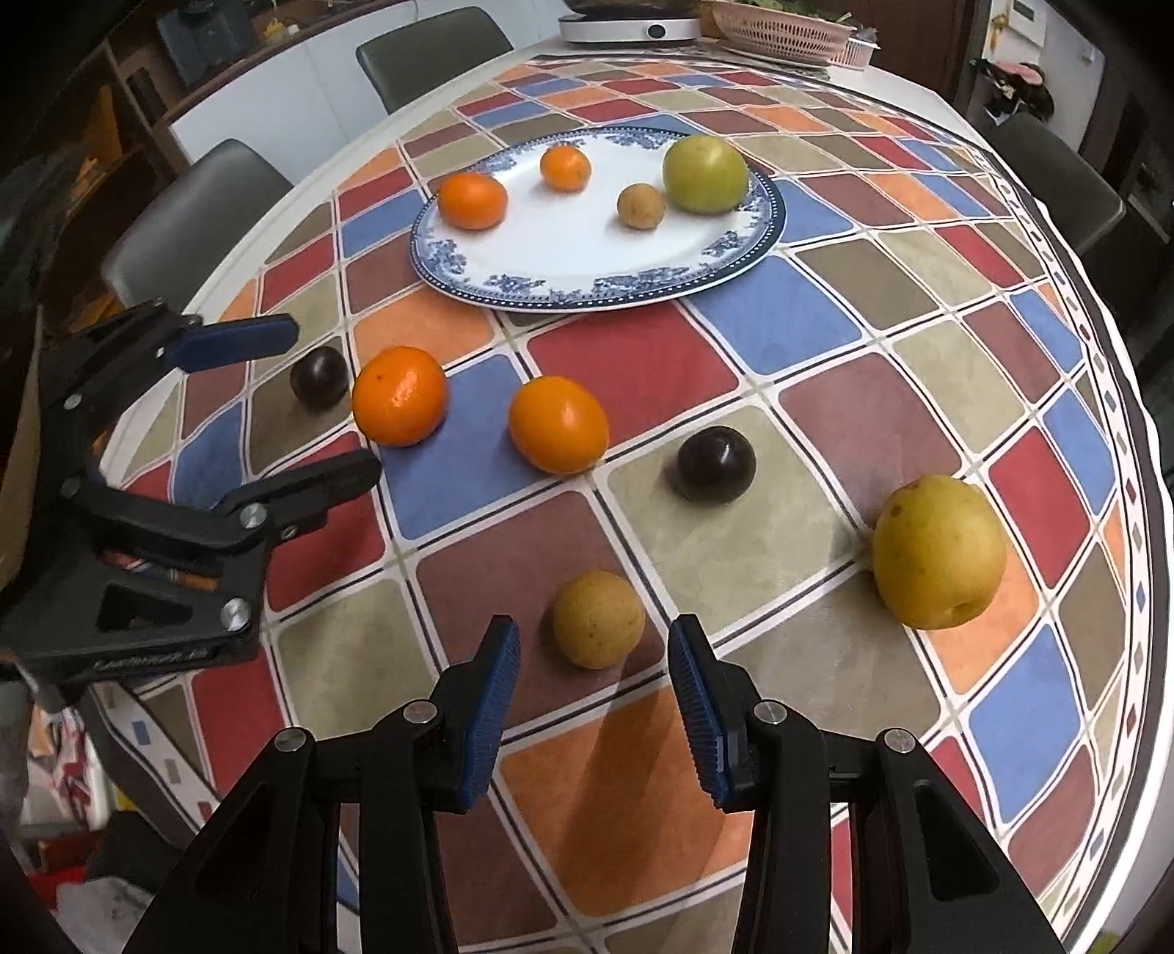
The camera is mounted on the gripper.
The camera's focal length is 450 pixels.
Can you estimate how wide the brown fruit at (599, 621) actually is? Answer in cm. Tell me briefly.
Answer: The brown fruit at (599, 621): about 2.7 centimeters.
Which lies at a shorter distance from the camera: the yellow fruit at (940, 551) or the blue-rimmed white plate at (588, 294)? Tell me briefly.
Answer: The yellow fruit.
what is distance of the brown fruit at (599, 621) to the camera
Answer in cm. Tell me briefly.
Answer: It's about 12.1 centimeters away.
